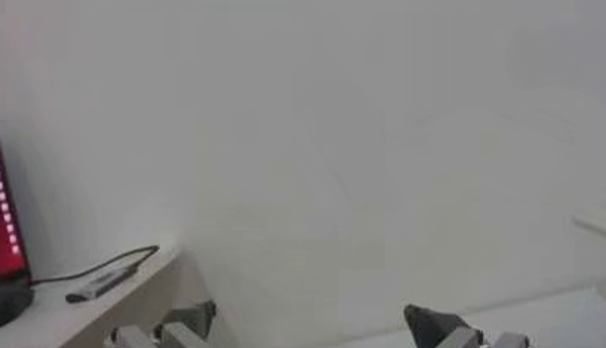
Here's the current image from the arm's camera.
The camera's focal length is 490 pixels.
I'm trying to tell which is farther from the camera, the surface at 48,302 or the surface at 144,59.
surface at 144,59
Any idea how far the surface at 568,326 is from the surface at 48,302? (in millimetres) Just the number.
615
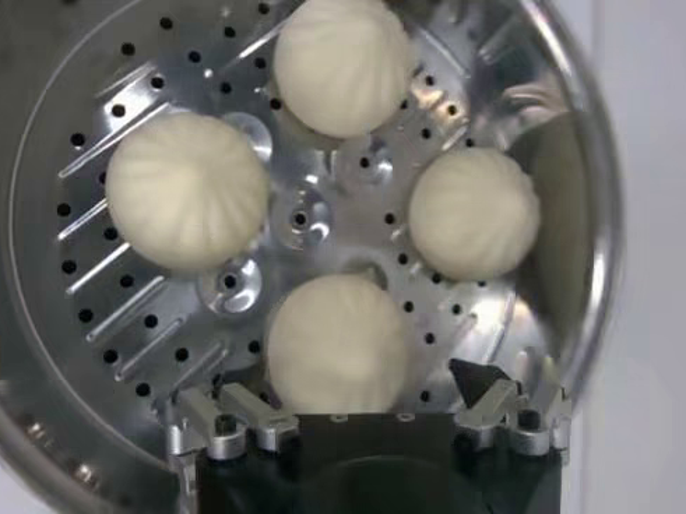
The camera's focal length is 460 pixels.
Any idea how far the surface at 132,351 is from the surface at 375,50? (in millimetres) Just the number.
189
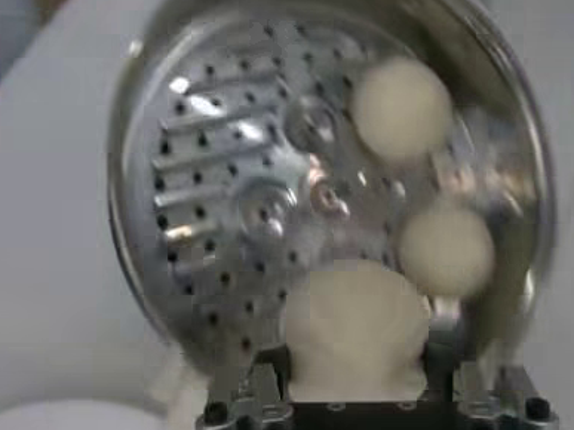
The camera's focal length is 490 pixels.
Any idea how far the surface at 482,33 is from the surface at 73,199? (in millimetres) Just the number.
361
